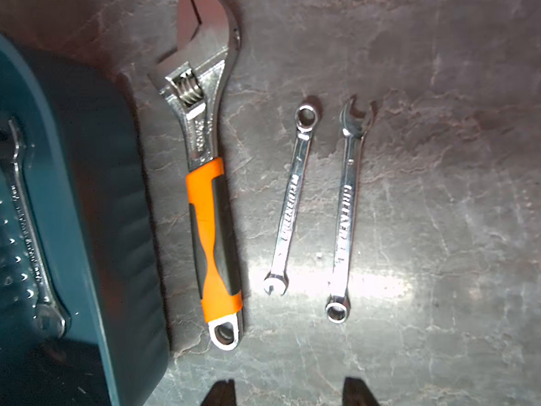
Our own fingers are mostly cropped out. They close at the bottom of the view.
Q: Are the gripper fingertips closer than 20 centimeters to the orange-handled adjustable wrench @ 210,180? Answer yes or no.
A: Yes.
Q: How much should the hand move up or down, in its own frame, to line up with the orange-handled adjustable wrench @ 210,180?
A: 2.7 centimeters up.
